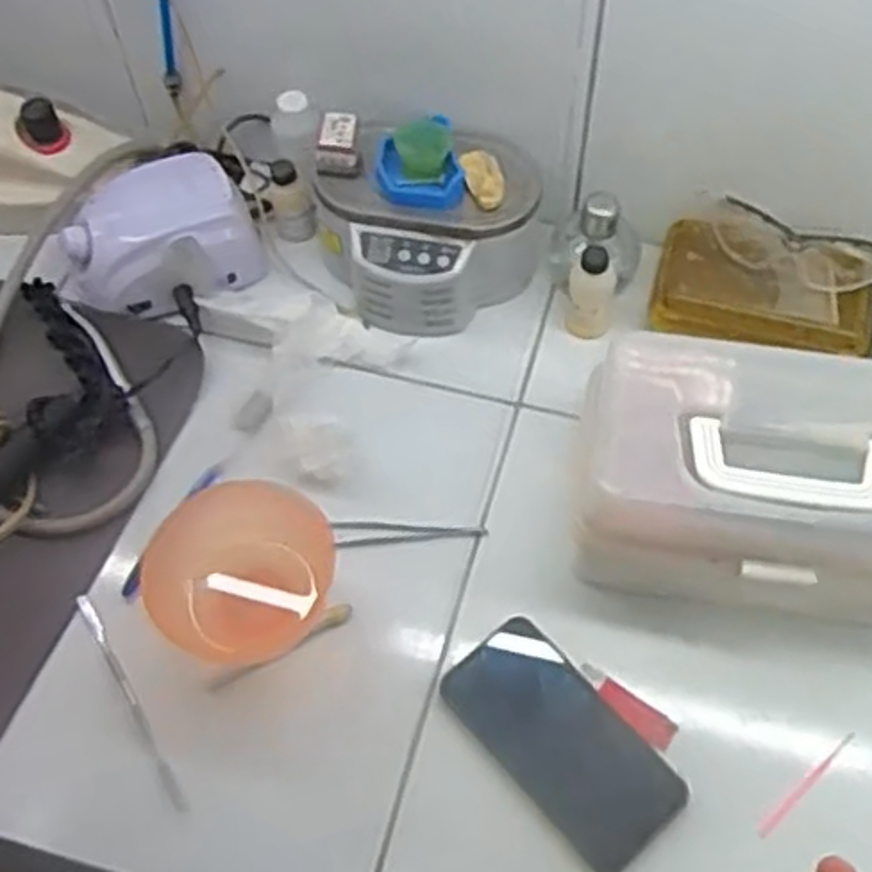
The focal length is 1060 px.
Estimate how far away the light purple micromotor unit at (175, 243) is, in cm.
87.1
